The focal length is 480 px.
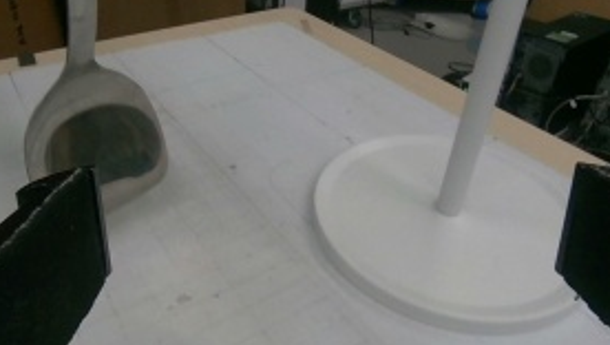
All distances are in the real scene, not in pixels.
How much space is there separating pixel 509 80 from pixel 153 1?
1363 mm

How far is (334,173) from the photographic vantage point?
1.322ft

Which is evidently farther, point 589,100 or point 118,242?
point 589,100

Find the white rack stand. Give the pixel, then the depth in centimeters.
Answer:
(454,220), 36.6 centimeters

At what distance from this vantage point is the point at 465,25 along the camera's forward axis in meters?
2.758

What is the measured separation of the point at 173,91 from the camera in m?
0.532

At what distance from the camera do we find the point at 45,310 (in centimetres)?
6.8

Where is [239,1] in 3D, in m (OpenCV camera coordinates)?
(-0.292, -0.763, 2.109)

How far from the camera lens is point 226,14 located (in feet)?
6.875

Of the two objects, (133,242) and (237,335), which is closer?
(237,335)

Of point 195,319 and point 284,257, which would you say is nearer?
point 195,319

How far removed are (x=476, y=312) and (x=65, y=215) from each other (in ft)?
0.910

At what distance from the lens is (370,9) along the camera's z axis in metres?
2.705

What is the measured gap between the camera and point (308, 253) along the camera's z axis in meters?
0.344

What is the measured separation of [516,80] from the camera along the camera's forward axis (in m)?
1.692

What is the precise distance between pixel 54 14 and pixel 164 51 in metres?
1.349

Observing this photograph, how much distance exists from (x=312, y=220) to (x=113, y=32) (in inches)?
67.10

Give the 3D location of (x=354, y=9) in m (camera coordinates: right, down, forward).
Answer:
(0.272, -0.901, 2.659)

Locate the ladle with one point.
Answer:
(93, 136)
